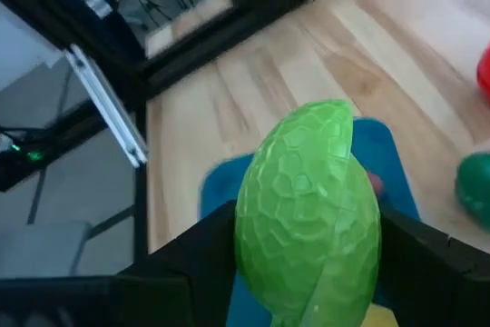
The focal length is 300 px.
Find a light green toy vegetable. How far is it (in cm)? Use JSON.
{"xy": [308, 228], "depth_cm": 7.3}
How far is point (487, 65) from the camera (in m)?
0.197
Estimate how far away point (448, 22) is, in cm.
27.1
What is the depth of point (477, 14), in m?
0.263
